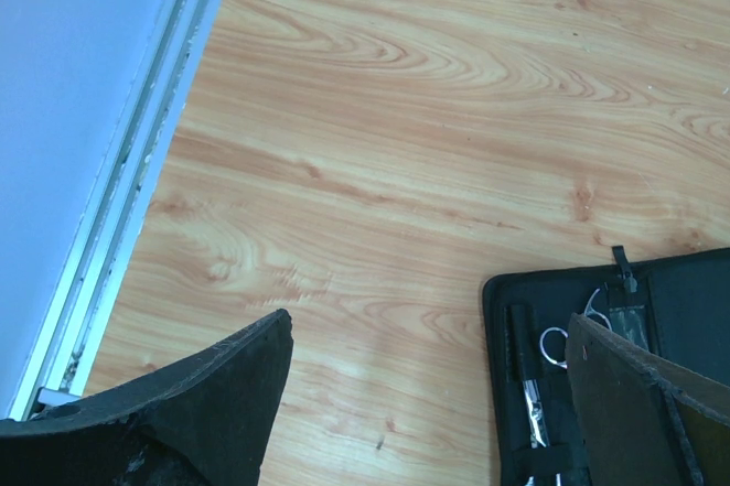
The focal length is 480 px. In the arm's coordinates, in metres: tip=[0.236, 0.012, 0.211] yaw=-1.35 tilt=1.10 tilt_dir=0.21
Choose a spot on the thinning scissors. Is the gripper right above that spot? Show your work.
Thinning scissors: at (532, 396)
Spot straight below the gripper: (421, 348)
Error right in the image ≈ 0.078 m
Error up in the image ≈ -0.033 m
Image right, in the arm's axes = (cos(yaw), sin(yaw)) = (cos(-1.35), sin(-1.35)) = (0.219, -0.976)
Image up, in the arm's axes = (-sin(yaw), cos(yaw)) = (0.976, 0.219)
Move = error right × image right + error up × image up = 0.078 × (0.219, -0.976) + (-0.033) × (0.976, 0.219) = (-0.015, -0.083) m
Goal = tip + move = (0.236, 0.012) + (-0.015, -0.083) = (0.221, -0.071) m
Length of the move = √((-0.015)² + (-0.083)²) = 0.084 m
Lined up (within 0.02 m)? 0.084 ≥ 0.02, so no
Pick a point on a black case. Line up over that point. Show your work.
Black case: at (700, 306)
Spot straight below the gripper: (421, 348)
Error right in the image ≈ 0.198 m
Error up in the image ≈ 0.030 m
Image right, in the arm's axes = (cos(yaw), sin(yaw)) = (cos(-1.35), sin(-1.35)) = (0.219, -0.976)
Image up, in the arm's axes = (-sin(yaw), cos(yaw)) = (0.976, 0.219)
Move = error right × image right + error up × image up = 0.198 × (0.219, -0.976) + 0.030 × (0.976, 0.219) = (0.073, -0.187) m
Goal = tip + move = (0.236, 0.012) + (0.073, -0.187) = (0.309, -0.175) m
Length of the move = √(0.073² + (-0.187)²) = 0.201 m
Lined up before moving (within 0.02 m)? 0.201 ≥ 0.02, so no
